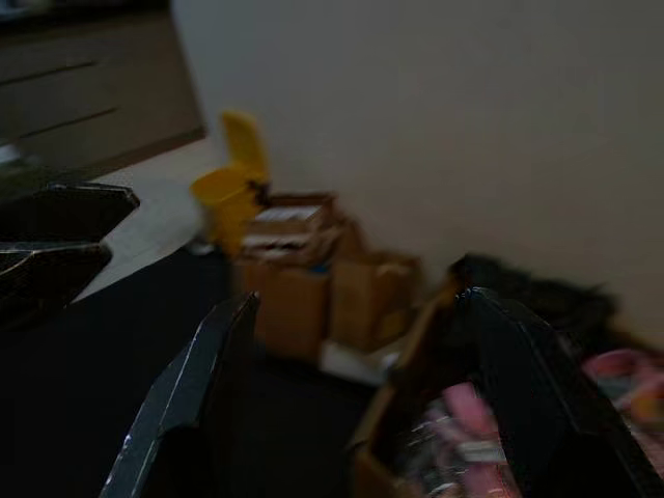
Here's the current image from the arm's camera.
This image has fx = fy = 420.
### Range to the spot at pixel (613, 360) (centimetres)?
Looks like 62.7 centimeters.

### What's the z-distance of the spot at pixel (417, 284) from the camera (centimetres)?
Roughly 95.9 centimeters.

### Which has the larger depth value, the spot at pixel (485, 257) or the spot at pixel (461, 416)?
It's the spot at pixel (485, 257).

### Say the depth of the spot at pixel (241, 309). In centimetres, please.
Its depth is about 9.5 centimeters.

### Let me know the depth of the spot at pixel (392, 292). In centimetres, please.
Looks like 90.2 centimeters.

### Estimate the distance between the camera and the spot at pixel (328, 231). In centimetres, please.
Somewhere near 98.5 centimeters.

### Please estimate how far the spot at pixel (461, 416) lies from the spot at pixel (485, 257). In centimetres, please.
I'd say 27.9 centimeters.

